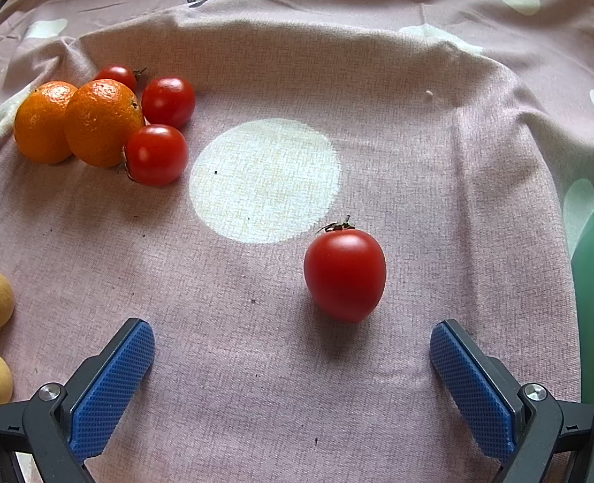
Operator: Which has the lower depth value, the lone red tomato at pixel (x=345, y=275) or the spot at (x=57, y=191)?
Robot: Going with the lone red tomato at pixel (x=345, y=275).
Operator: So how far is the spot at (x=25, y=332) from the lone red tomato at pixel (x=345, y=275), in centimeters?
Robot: About 14 centimeters.
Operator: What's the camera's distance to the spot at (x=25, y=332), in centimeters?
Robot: Somewhere near 10 centimeters.
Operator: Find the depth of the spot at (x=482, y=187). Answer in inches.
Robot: The camera is 5 inches from the spot at (x=482, y=187).
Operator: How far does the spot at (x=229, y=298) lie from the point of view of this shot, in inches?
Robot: Estimated at 5 inches.
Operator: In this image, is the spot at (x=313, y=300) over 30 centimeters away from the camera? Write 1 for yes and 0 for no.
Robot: 0
